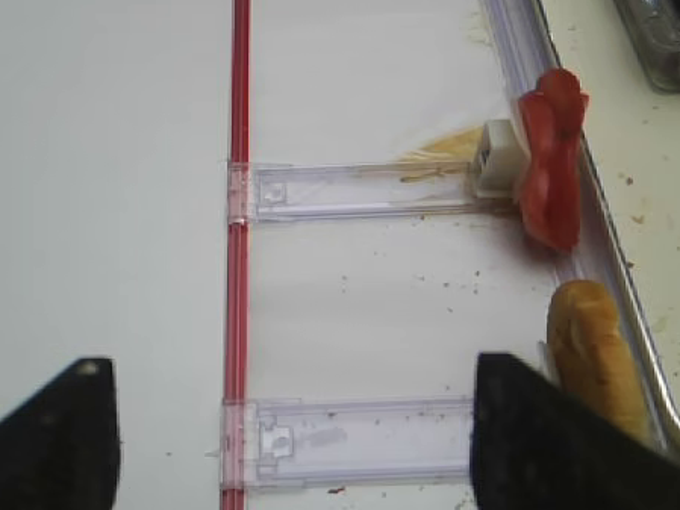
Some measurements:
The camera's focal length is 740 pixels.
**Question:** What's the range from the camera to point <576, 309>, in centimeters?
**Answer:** Depth: 28.3 centimeters.

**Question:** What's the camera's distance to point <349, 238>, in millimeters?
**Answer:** About 392 millimeters.

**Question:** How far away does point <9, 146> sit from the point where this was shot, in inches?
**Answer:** 16.6 inches.

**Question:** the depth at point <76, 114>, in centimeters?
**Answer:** Point <76, 114> sits about 43.6 centimeters away.

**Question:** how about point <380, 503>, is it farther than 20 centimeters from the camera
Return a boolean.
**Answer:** true

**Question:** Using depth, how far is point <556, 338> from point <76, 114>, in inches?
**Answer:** I'd say 11.9 inches.

